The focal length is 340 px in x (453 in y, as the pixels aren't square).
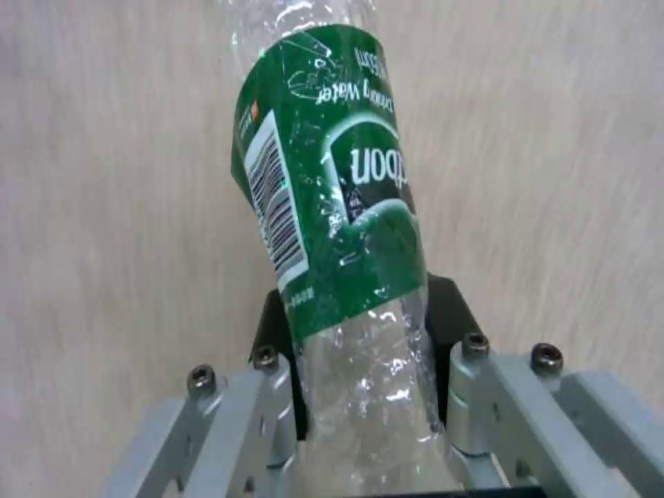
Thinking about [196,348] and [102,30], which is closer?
[196,348]

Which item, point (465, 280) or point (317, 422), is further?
point (465, 280)

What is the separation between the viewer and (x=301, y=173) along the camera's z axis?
0.294 ft

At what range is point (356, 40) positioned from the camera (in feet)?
0.306

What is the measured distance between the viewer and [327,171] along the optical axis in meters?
0.088

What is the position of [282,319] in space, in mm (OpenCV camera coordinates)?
(-15, 17, 104)

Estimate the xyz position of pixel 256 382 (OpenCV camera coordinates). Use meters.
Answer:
(-0.017, 0.024, 0.080)

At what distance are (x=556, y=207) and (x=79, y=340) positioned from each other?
284mm

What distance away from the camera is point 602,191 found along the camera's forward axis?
0.248m

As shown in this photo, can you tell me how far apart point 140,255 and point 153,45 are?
0.330ft

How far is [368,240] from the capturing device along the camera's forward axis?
0.287 feet

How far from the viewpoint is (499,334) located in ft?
0.644

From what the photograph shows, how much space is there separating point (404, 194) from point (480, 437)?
0.051 metres

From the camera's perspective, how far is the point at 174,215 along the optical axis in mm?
175

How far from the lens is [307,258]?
9.0 cm

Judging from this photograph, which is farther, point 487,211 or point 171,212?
point 487,211

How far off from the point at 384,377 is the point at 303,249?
0.033m
